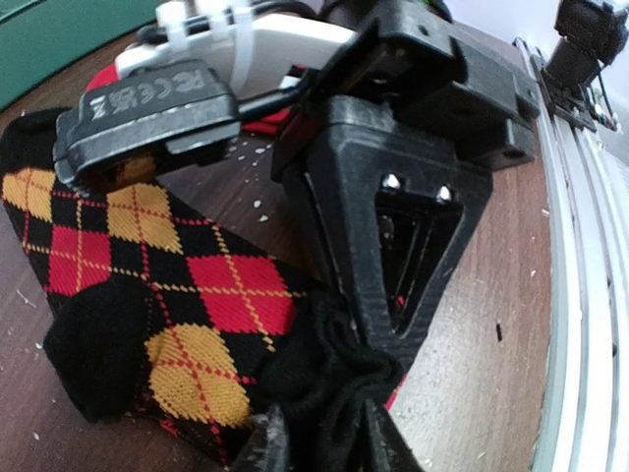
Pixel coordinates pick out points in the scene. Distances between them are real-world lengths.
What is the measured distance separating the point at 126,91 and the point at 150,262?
0.246 ft

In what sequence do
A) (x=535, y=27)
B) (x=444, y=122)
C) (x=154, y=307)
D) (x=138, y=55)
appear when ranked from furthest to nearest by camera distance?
1. (x=535, y=27)
2. (x=154, y=307)
3. (x=444, y=122)
4. (x=138, y=55)

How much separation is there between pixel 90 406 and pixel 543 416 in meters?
0.18

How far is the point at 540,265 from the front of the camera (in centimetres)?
16.3

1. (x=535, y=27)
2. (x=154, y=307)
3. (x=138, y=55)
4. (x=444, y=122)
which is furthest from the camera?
(x=535, y=27)

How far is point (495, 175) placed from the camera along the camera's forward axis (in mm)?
202

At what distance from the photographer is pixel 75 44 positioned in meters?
0.22

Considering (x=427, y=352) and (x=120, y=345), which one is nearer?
(x=120, y=345)

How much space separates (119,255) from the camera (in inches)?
4.83

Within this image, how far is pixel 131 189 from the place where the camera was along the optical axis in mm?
140

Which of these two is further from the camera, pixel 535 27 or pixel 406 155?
pixel 535 27

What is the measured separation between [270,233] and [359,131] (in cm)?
7.9

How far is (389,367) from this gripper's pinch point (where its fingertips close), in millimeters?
25

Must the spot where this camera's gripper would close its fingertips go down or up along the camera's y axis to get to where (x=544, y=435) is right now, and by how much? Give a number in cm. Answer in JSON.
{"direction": "down", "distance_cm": 3.4}

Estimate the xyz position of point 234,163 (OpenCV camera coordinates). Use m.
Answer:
(-0.049, -0.045, 0.174)

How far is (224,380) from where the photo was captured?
9.8 centimetres

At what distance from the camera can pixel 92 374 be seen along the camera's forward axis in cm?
8.6

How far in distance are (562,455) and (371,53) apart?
0.586 feet

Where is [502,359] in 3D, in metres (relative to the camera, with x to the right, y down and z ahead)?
(0.081, 0.052, 0.130)

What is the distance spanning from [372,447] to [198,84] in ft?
0.32

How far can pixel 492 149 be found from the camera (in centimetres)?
9.0

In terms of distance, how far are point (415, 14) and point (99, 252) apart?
0.477 feet

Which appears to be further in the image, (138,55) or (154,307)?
(154,307)

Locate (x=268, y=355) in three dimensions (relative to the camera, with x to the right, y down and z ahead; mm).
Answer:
(-19, 38, 109)

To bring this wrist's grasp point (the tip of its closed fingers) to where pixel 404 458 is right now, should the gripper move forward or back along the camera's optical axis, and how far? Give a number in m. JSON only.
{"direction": "back", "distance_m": 0.035}

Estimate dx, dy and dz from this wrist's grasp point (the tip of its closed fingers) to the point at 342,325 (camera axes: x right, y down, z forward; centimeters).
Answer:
(0.5, -2.7, 0.7)

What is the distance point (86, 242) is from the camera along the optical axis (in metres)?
0.12
